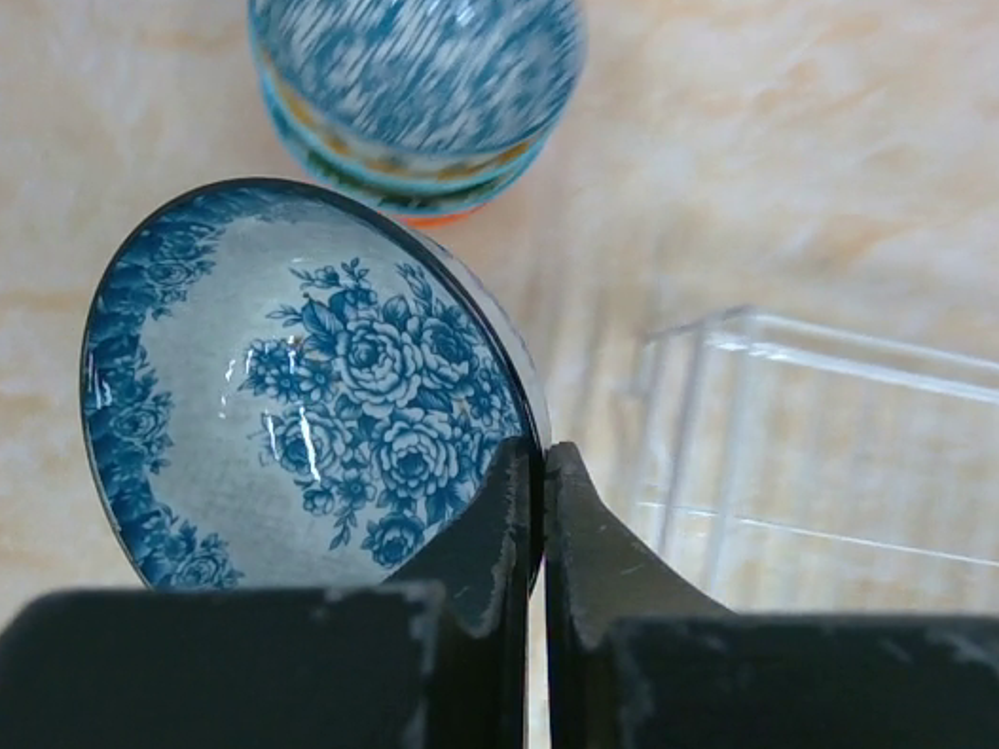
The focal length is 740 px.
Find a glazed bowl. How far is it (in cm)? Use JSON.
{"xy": [417, 33], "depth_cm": 30.7}
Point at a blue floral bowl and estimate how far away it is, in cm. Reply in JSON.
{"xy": [308, 385], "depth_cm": 17.6}
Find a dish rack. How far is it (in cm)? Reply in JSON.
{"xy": [817, 469], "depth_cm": 41.3}
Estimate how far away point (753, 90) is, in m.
0.419
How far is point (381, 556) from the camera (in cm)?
17.7
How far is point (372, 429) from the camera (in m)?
0.174
